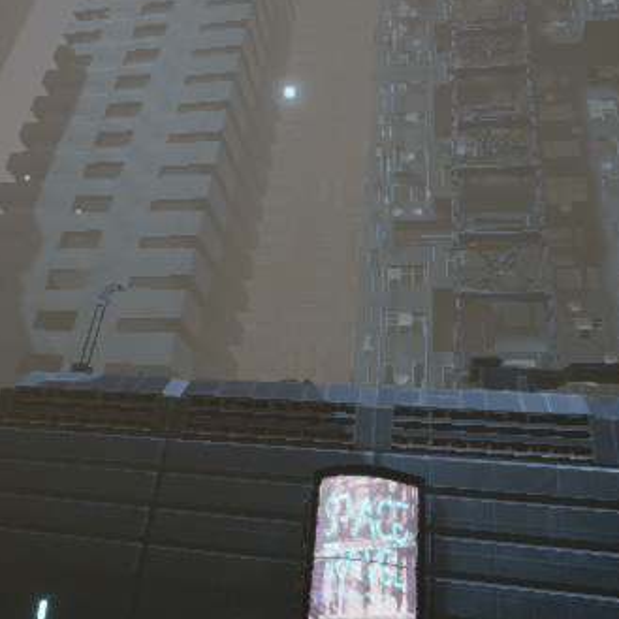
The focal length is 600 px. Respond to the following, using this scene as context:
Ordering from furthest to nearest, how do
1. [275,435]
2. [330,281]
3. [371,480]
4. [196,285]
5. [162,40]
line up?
[330,281] > [162,40] > [196,285] > [275,435] > [371,480]

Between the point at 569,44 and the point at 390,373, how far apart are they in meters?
24.7

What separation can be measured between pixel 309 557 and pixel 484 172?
1012 inches

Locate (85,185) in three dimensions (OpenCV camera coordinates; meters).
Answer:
(-16.09, -8.94, 42.21)

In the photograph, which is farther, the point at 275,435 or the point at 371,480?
the point at 275,435

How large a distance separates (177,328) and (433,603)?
2608 cm

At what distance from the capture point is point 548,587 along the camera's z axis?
14.2m

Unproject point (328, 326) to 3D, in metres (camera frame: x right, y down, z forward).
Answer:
(2.06, 1.86, 70.61)

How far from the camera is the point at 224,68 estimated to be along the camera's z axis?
45431 mm

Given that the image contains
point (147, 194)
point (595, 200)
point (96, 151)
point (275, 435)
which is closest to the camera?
point (275, 435)

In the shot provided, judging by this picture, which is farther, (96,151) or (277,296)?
(277,296)

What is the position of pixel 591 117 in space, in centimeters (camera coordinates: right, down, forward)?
(1733, -1190, 3751)

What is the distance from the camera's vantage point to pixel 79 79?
157 ft

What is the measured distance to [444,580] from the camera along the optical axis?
14.4m

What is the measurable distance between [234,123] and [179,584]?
37.4 metres

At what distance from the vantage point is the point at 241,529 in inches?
616

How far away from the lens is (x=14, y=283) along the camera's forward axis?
1542 inches

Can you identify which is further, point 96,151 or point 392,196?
point 96,151

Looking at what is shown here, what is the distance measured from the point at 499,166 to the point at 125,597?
2838 cm

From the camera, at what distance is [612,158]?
35901 millimetres

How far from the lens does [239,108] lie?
46312 millimetres

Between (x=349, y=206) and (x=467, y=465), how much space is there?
65.1 metres

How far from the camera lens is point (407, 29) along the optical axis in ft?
145
